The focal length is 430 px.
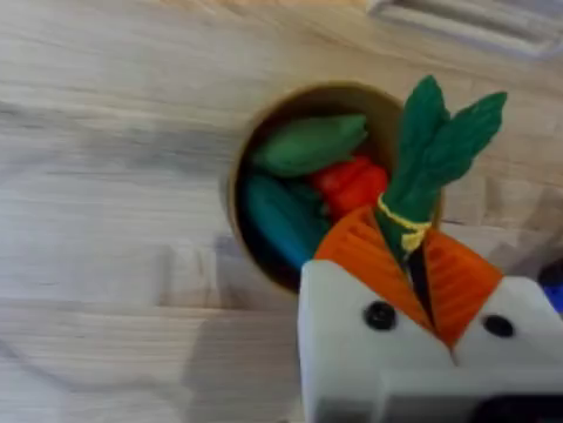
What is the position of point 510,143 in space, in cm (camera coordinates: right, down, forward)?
(21.7, -6.4, 40.1)

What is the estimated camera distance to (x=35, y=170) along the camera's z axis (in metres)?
0.31

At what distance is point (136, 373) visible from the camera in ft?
1.07

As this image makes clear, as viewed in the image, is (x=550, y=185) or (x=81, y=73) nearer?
(x=81, y=73)

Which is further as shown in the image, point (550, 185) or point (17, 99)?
point (550, 185)

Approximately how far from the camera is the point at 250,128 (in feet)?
0.81

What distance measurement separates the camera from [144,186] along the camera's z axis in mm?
325

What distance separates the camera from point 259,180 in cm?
25.8

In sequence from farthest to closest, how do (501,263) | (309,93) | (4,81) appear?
1. (501,263)
2. (4,81)
3. (309,93)

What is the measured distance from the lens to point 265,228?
0.831 feet

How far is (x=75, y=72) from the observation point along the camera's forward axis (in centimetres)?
31.3

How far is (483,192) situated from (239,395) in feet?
0.93

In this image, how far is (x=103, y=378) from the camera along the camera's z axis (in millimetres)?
319

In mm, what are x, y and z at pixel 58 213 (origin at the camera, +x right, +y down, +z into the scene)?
(-162, 1, 311)

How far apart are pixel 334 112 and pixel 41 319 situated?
256 millimetres

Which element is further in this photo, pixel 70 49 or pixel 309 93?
pixel 70 49

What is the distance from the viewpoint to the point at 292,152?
26.5cm

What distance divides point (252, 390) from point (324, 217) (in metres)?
0.16

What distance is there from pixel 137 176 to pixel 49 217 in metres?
0.07

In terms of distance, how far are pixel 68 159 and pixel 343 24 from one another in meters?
0.24

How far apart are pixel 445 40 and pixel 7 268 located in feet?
1.31

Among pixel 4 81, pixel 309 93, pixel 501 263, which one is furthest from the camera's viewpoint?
pixel 501 263

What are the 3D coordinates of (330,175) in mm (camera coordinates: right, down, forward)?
(34, -25, 297)
